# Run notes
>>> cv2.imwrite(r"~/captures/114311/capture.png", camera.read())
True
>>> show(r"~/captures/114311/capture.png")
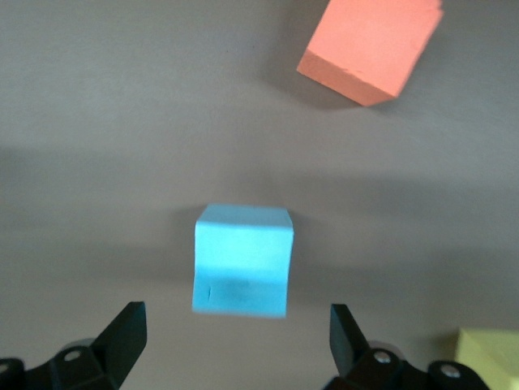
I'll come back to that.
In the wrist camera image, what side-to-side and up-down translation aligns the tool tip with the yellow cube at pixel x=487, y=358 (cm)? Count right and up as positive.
(19.0, -7.7)
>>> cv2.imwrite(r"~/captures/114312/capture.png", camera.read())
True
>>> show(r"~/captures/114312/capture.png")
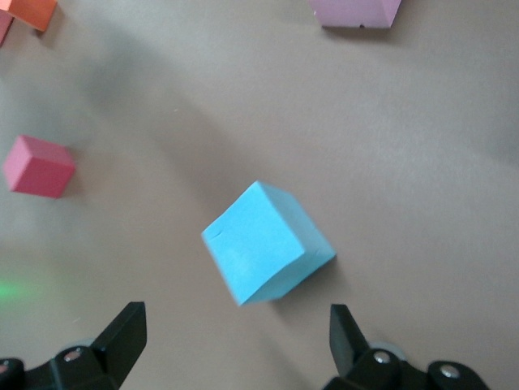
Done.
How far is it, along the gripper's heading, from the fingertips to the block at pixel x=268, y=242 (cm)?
4.7
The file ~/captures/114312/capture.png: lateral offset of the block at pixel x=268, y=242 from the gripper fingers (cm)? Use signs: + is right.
1.5
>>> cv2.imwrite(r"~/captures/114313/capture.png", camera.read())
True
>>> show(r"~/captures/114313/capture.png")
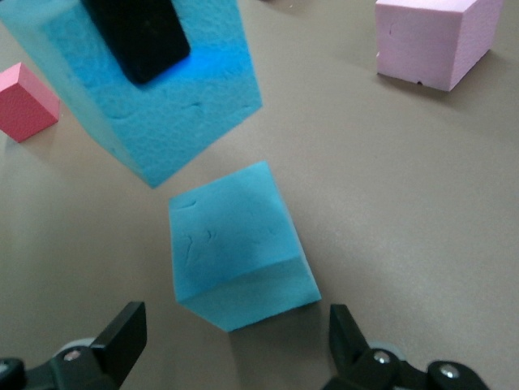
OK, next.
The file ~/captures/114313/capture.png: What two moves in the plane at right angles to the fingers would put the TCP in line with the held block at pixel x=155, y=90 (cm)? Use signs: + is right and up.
(-2.6, 10.2)
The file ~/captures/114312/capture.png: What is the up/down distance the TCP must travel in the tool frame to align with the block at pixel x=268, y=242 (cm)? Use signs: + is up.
2.4
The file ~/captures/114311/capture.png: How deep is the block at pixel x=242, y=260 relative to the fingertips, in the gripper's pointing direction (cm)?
3.9
